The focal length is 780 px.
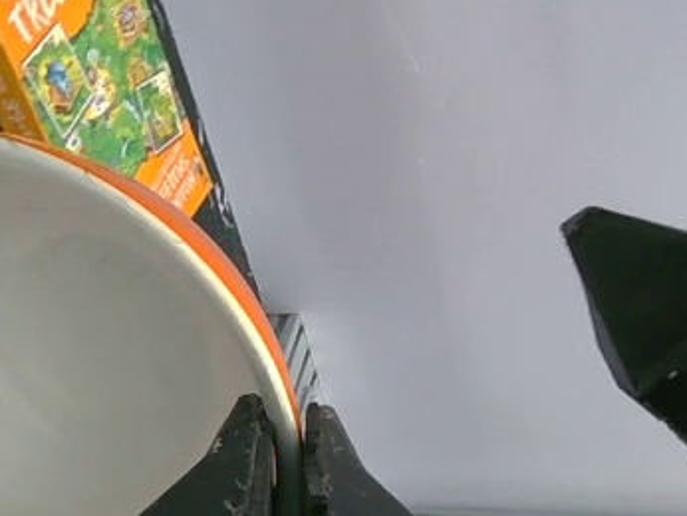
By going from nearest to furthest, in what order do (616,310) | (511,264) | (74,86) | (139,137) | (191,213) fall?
1. (616,310)
2. (74,86)
3. (139,137)
4. (191,213)
5. (511,264)

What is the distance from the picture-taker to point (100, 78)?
0.39 metres

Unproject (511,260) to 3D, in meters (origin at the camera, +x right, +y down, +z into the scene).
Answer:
(0.137, 0.004, 0.646)

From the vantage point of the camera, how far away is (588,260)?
261 millimetres

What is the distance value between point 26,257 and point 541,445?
0.69 m

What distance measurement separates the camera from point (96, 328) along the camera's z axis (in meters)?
0.16

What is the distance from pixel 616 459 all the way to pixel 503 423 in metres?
0.12

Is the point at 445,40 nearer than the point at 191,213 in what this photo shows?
No

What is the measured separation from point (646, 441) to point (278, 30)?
0.50 m

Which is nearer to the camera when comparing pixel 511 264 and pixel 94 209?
pixel 94 209

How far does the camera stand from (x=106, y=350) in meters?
0.16

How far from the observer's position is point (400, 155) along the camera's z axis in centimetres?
60.8

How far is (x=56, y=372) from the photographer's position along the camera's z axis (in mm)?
162

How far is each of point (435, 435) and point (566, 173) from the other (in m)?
0.32

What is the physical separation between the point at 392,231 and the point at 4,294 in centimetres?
50.7

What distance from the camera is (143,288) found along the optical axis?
0.15m

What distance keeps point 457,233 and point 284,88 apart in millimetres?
181

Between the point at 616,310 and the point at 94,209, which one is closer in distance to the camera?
the point at 94,209

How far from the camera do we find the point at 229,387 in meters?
0.15

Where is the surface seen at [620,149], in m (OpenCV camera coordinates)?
(0.199, -0.077, 0.574)

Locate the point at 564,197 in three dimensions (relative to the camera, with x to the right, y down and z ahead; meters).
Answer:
(0.168, -0.045, 0.603)

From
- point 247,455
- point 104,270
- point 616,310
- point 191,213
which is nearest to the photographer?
point 247,455

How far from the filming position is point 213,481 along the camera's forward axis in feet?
0.32
